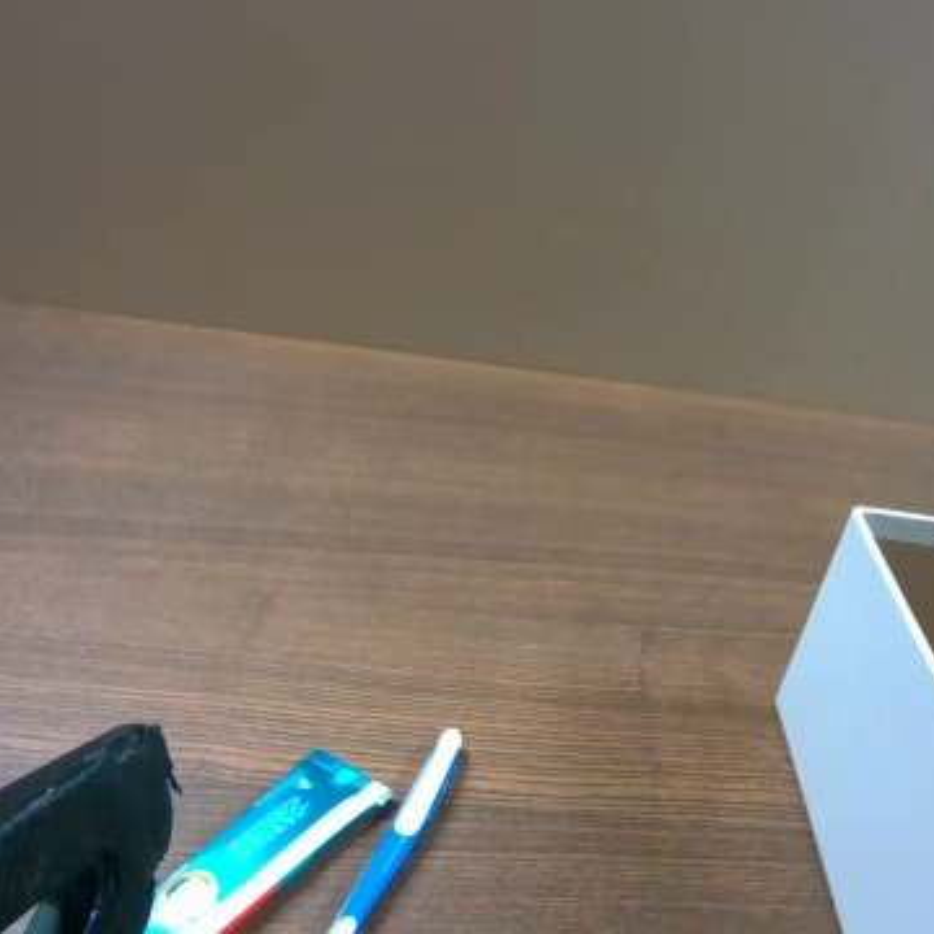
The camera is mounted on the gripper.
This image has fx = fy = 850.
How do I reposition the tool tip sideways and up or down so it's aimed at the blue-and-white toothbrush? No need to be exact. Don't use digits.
fifty-two millimetres to the left, then one hundred forty-seven millimetres down
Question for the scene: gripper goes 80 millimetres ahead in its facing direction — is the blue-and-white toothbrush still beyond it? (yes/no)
yes
